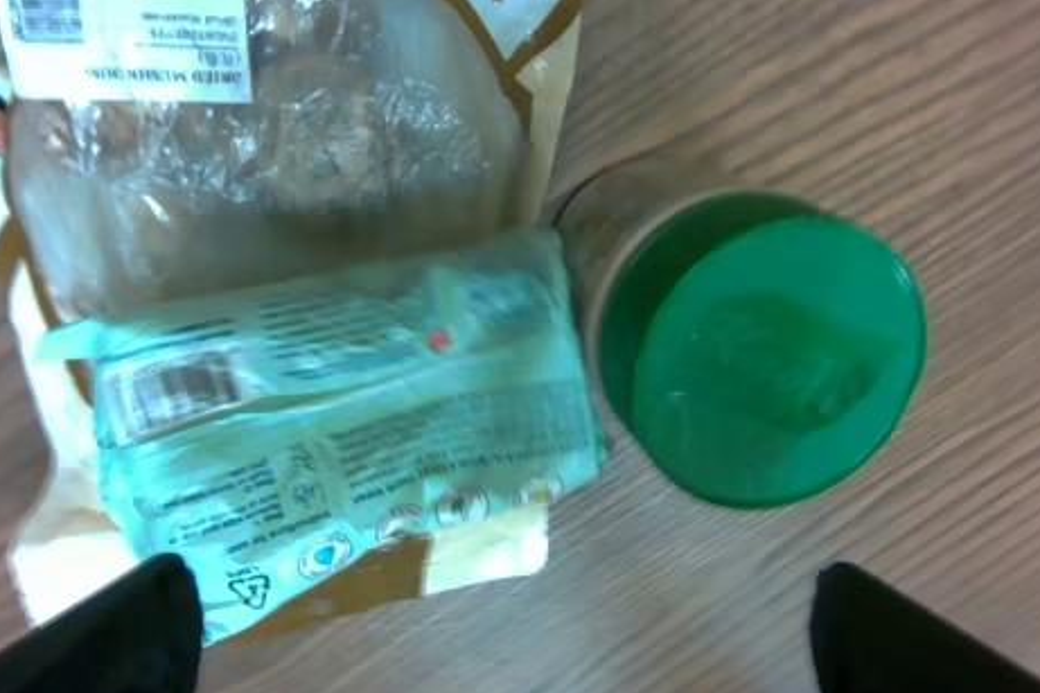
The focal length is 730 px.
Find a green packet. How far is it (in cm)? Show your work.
Location: (346, 409)
Edges: (295, 280), (358, 555)
Apparent size = sqrt((358 - 295)^2 + (555 - 280)^2) = 282 px
Physical size: about 6.4 cm
Distance from the camera = focal length * physical size / apparent size = 730 * 6.4 / 282 = 16.6 cm
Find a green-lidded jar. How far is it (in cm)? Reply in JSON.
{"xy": [752, 310], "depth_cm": 14.4}
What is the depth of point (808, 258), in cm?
14.3
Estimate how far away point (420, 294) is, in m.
0.17
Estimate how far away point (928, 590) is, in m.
0.30
